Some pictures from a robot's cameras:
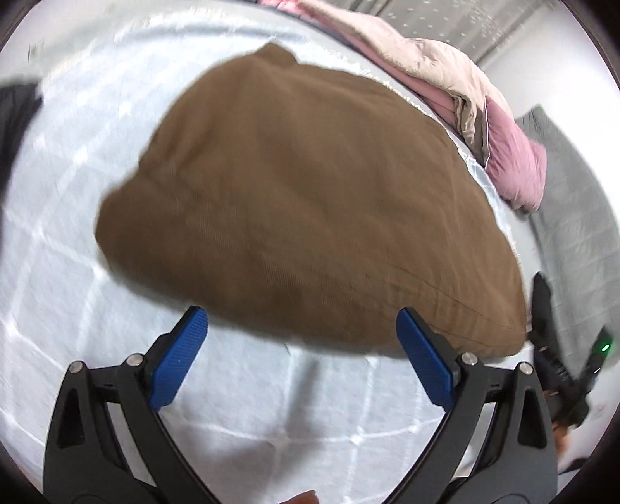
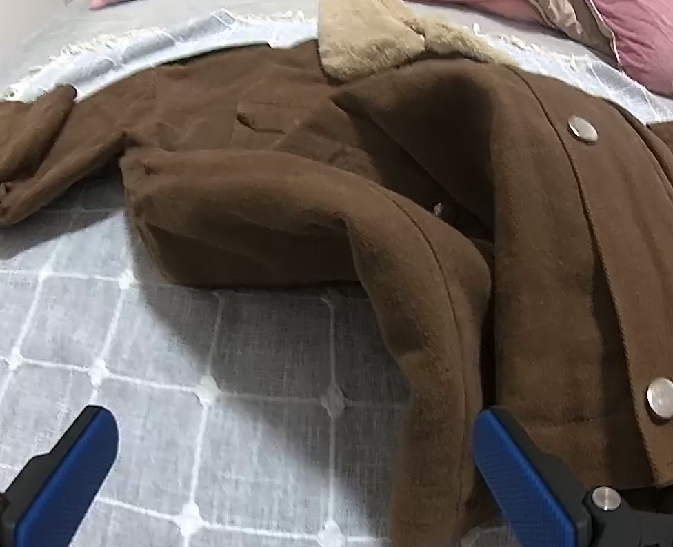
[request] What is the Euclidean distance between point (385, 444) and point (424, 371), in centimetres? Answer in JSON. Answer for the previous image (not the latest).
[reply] {"answer_cm": 11.5}
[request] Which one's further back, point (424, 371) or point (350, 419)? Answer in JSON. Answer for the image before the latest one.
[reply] {"answer": "point (350, 419)"}
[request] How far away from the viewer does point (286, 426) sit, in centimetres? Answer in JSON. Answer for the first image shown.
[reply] {"answer_cm": 12.0}
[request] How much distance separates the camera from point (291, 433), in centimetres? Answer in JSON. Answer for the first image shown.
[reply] {"answer_cm": 11.8}
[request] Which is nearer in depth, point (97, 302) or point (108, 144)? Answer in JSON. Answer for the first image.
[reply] {"answer": "point (97, 302)"}
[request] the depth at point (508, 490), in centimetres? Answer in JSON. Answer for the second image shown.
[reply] {"answer_cm": 8.8}
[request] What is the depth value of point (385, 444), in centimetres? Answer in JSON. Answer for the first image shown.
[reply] {"answer_cm": 12.6}
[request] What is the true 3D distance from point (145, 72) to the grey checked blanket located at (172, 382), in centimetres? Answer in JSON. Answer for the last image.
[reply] {"answer_cm": 35.0}
